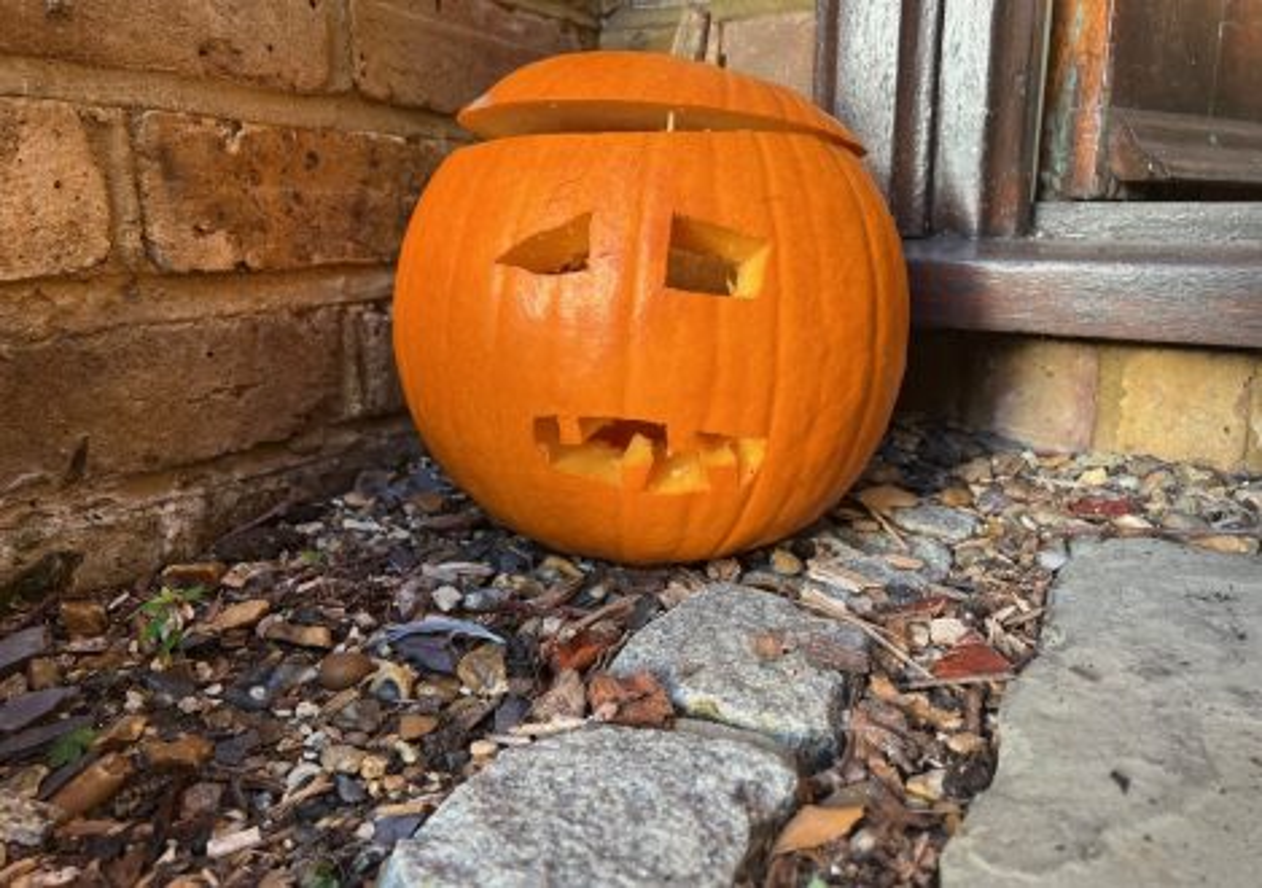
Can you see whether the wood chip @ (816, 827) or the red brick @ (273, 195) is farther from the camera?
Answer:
The red brick
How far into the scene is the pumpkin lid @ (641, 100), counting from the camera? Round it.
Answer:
0.74 m
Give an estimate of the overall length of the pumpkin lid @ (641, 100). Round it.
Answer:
0.22 m
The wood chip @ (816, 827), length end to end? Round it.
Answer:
0.04 m
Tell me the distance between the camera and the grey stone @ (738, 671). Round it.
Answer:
0.66 m
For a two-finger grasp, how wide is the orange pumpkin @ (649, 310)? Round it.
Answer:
0.29 m
